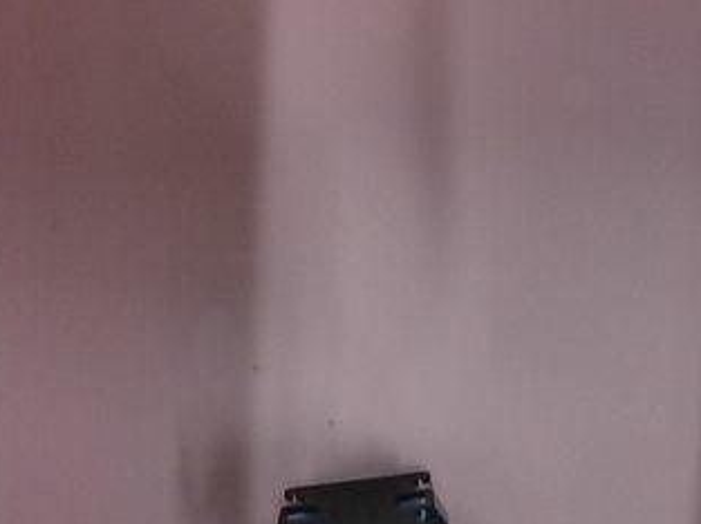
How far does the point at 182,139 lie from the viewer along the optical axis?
0.685ft

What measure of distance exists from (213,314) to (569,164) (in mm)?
79

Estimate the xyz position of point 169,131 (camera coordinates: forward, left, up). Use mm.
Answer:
(208, 36, 26)

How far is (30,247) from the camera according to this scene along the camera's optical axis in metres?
0.21

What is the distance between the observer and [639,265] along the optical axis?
215 millimetres

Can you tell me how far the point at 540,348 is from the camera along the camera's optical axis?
8.64 inches

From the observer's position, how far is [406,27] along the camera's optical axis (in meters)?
0.20

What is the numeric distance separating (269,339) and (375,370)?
0.076ft

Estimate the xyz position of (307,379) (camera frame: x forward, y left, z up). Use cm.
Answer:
(22.1, 0.9, -2.5)

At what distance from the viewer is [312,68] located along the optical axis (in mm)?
206

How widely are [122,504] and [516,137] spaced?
0.374ft

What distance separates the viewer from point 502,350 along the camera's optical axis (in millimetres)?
219

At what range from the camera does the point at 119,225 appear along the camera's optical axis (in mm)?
212

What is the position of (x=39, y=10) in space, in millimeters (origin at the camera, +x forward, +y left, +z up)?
(202, 60, 49)

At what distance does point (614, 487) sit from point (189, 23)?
0.13m

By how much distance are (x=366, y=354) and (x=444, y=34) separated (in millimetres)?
68

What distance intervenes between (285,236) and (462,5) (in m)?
0.06

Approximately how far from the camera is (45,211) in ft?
0.69
